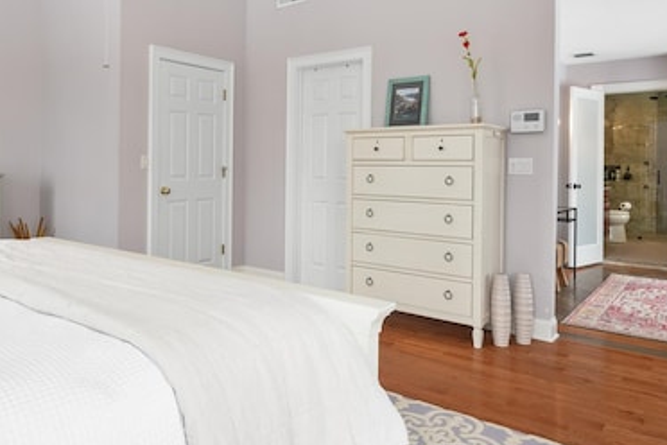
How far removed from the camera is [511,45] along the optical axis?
371cm

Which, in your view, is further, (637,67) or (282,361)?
(637,67)

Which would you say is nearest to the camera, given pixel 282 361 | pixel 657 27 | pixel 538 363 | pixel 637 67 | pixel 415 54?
pixel 282 361

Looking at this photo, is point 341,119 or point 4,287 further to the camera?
point 341,119

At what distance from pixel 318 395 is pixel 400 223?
2438 millimetres

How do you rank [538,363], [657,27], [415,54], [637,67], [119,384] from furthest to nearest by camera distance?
[637,67], [657,27], [415,54], [538,363], [119,384]

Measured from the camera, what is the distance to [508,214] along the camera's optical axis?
3829 millimetres

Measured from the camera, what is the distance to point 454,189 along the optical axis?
11.5ft

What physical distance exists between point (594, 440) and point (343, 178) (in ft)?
8.73

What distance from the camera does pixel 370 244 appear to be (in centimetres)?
388

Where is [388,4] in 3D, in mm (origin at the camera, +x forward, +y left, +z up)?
(4202, -409, 1661)

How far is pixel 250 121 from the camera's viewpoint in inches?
200

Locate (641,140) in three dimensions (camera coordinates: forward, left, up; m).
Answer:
(9.12, -4.73, 1.30)

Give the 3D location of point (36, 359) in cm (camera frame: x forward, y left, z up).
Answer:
(102, 54, -25)

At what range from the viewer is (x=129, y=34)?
4.05 m

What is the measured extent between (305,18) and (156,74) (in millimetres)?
1341

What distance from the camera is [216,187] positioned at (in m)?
4.92

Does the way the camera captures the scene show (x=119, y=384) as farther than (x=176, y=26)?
No

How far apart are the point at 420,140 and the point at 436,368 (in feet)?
4.46

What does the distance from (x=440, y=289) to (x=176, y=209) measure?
2207 mm

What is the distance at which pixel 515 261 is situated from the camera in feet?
12.6

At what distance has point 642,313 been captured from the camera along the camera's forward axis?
4.56m

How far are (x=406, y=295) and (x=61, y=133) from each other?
306 centimetres
